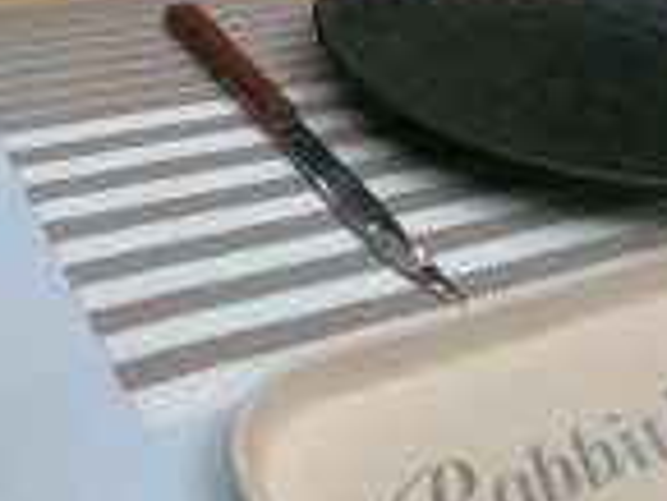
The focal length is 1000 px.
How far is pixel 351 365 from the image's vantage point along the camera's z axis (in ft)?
0.883

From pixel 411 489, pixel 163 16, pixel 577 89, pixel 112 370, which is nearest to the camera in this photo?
pixel 411 489

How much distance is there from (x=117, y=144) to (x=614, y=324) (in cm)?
17.8

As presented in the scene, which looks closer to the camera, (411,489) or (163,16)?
(411,489)

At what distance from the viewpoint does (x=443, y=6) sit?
0.449m

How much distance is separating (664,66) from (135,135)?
22.8cm

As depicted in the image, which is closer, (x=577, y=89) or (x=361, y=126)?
(x=361, y=126)

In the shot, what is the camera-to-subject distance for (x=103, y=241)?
31.1cm

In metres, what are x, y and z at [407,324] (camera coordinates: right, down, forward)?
(0.019, 0.020, 0.280)

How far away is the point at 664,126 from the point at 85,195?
222 millimetres

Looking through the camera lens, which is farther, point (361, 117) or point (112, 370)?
point (361, 117)

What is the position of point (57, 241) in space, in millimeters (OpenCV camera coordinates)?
(-87, -3, 308)

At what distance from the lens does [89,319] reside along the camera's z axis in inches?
11.14

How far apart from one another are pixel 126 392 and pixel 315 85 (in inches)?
7.15

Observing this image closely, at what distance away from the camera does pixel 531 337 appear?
29.5cm

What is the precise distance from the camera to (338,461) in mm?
251

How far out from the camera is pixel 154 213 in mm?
326

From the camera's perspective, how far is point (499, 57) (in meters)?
0.423

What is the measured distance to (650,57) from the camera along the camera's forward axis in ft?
1.442

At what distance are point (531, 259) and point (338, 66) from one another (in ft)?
0.345

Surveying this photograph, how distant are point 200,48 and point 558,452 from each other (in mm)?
226

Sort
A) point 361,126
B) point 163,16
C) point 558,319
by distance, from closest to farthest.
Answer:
point 558,319 → point 361,126 → point 163,16

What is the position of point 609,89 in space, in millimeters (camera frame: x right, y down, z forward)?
(111, -66, 414)
